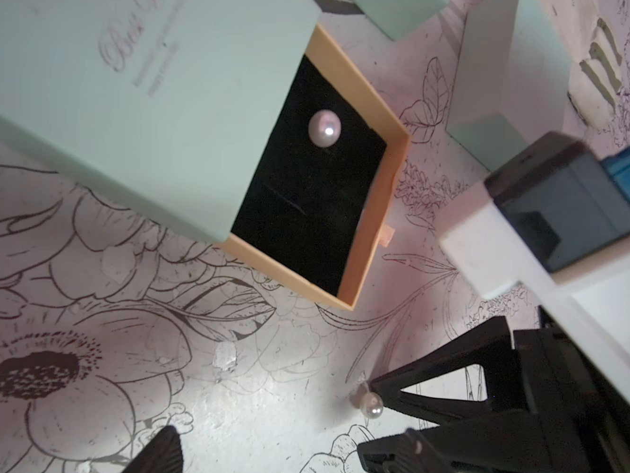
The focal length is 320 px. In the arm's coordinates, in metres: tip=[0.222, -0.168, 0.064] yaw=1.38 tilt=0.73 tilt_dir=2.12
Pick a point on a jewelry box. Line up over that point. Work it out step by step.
Jewelry box: pixel (99, 85)
Going straight down, the gripper lands at: (220, 385)
Error right in the image: about -0.048 m
Error up in the image: about 0.096 m
Image right, in the arm's axes = (cos(yaw), sin(yaw)) = (cos(1.38), sin(1.38)) = (0.190, 0.982)
Image up, in the arm's axes = (-sin(yaw), cos(yaw)) = (-0.982, 0.190)
Move = error right * image right + error up * image up = -0.048 * (0.190, 0.982) + 0.096 * (-0.982, 0.190) = (-0.103, -0.029) m
New position = tip + move = (0.222, -0.168) + (-0.103, -0.029) = (0.119, -0.197) m
Distance to move = sqrt((-0.103)^2 + (-0.029)^2) = 0.107 m
Lined up to begin with (within 0.02 m)? 0.107 >= 0.02, so no
